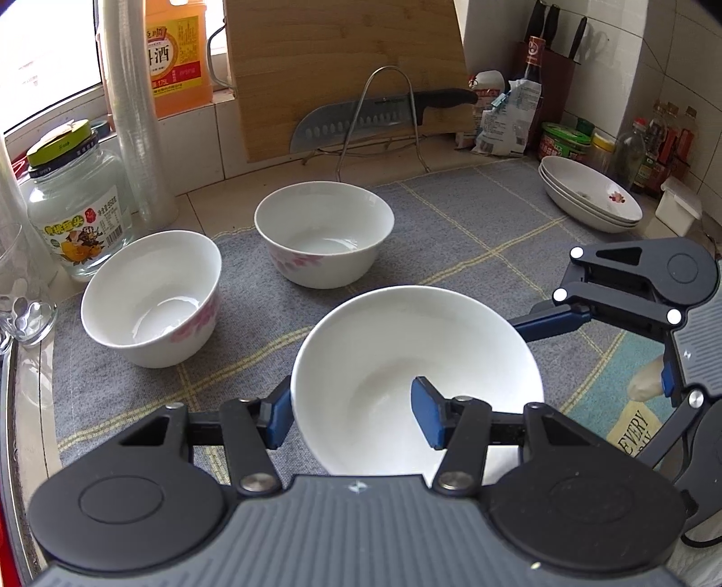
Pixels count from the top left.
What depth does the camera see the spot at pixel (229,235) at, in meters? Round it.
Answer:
0.31 meters
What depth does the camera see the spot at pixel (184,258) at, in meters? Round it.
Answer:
0.24 meters
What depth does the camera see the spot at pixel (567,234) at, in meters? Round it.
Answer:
0.37 meters
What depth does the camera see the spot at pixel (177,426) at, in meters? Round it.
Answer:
0.08 meters
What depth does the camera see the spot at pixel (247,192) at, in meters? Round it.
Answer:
0.38 meters
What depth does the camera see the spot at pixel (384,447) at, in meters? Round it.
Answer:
0.15 meters
